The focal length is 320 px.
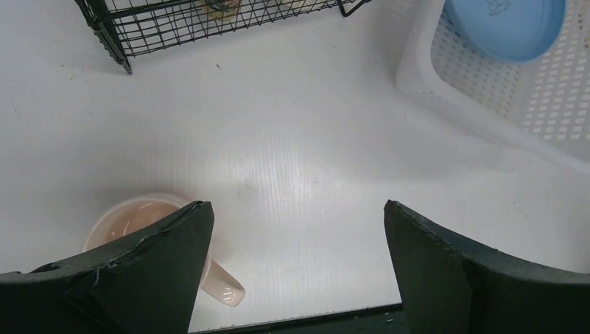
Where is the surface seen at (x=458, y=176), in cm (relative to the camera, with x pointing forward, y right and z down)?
(40.8, 21.1, 1.2)

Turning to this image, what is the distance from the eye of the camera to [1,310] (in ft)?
0.158

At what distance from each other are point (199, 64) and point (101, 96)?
98mm

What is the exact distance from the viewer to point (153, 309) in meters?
0.091

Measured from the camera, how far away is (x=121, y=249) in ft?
0.287

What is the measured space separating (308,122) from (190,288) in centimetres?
26.2

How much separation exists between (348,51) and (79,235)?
0.338 metres

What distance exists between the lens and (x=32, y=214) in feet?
0.945

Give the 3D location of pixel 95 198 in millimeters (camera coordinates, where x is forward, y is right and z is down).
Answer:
(301, -188, 30)

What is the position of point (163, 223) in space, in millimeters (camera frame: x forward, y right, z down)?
(111, -45, 20)

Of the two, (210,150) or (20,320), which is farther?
(210,150)

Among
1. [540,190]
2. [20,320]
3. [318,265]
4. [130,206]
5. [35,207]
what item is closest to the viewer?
[20,320]

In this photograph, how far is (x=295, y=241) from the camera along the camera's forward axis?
0.350 metres

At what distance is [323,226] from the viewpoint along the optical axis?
0.359 m

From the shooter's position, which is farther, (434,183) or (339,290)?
(434,183)

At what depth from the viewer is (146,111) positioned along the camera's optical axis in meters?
0.316

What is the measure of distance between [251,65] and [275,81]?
0.031 metres

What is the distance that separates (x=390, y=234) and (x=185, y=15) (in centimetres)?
30.5

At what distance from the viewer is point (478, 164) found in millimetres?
417

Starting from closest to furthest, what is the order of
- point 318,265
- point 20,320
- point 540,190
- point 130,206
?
point 20,320 → point 130,206 → point 318,265 → point 540,190

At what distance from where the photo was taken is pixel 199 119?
32.8cm

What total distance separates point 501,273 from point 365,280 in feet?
1.071

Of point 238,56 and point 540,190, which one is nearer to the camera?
point 238,56
